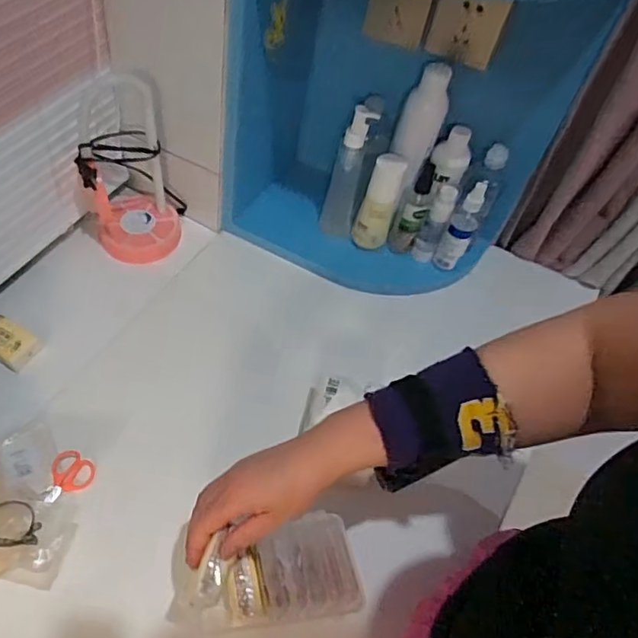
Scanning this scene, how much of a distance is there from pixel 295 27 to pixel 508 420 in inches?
22.25

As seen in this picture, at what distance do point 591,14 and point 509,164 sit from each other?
0.625ft

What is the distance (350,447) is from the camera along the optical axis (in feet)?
1.440

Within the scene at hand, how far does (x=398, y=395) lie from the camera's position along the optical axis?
45.8 cm

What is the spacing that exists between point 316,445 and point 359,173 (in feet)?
1.690

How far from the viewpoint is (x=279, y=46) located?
0.771 metres

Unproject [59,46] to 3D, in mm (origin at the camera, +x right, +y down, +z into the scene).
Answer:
(-334, -344, 707)

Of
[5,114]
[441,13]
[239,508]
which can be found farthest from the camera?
[441,13]

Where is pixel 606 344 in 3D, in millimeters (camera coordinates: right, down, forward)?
(184, 21, 412)

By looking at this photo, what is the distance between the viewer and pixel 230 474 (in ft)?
1.509

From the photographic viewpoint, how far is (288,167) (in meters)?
0.894

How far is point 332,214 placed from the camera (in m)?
0.904

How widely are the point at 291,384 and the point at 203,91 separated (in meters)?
0.420

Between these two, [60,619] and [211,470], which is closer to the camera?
[60,619]

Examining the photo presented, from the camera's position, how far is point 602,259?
89.6cm

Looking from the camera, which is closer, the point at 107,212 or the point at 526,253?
the point at 107,212

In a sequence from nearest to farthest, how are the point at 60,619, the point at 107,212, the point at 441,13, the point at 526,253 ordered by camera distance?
the point at 60,619, the point at 441,13, the point at 107,212, the point at 526,253

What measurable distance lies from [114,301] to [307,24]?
0.460 meters

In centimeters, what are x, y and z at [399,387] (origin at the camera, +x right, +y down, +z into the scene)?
(6.1, 5.8, 46.4)

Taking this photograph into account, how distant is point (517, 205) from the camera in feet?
2.946

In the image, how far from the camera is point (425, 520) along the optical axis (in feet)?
2.151

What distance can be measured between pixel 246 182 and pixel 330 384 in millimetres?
374

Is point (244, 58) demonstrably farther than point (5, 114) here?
Yes
